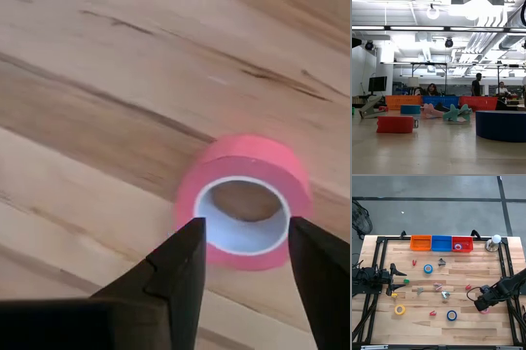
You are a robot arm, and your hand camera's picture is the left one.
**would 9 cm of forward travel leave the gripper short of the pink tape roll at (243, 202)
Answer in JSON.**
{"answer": false}

